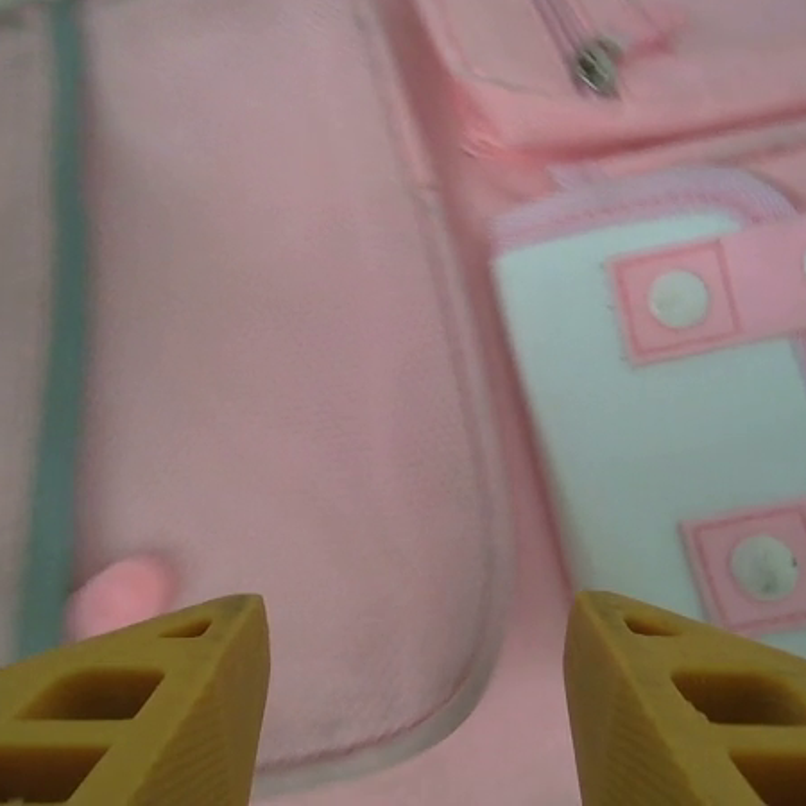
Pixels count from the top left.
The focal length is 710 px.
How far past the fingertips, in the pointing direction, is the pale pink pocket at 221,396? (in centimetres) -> 7.8
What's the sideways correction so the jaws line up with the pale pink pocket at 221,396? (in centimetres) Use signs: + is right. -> -4.7
